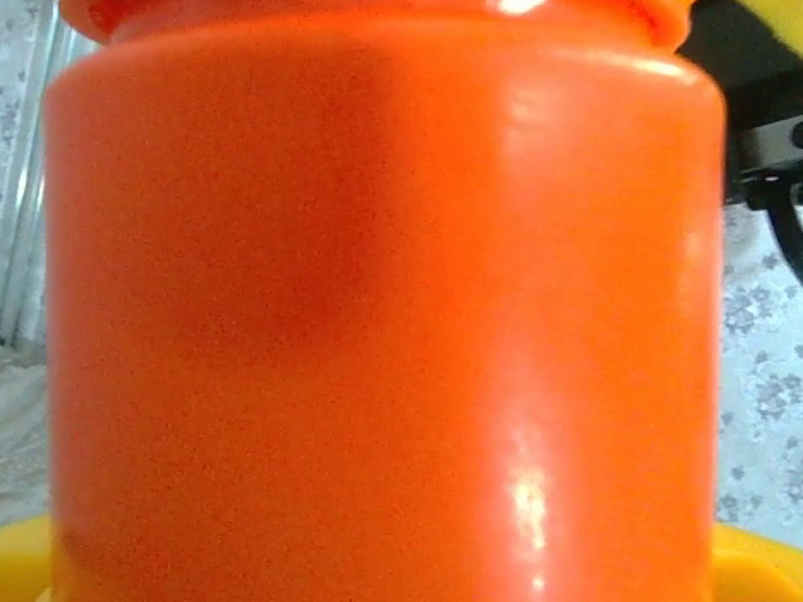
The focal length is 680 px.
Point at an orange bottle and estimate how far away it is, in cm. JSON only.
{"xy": [385, 153], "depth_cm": 4.2}
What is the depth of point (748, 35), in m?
0.146
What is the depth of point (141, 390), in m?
0.047
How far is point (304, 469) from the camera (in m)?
0.044
